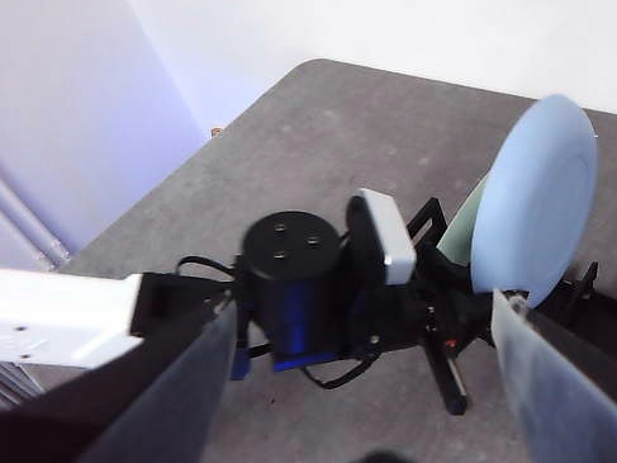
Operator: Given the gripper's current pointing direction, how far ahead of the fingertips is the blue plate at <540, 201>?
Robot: Around 0.263 meters
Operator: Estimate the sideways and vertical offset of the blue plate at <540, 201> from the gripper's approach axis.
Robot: 0.119 meters right, 0.077 meters down
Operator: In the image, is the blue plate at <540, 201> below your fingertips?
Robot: No
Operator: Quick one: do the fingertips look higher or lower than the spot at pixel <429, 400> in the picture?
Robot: Higher
